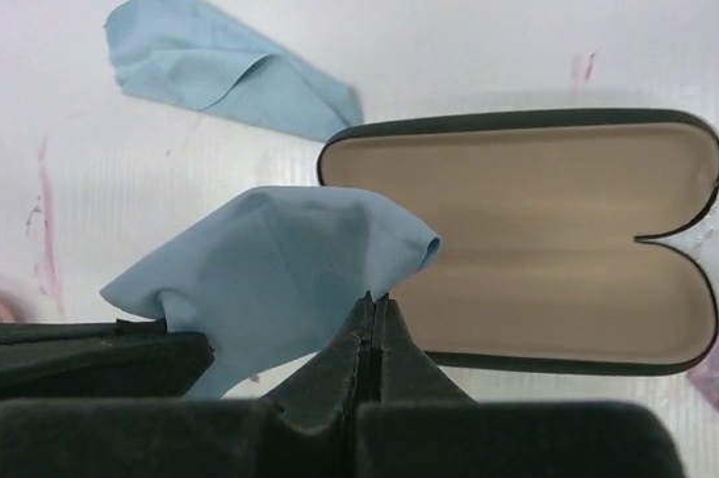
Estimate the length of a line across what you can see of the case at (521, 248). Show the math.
Physical size ≈ 9.7 cm
Endpoints: (521, 112), (521, 368)
Apparent size = 368 − 112 = 256 px
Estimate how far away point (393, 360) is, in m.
0.098
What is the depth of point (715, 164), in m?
0.185
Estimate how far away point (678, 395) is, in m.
0.224
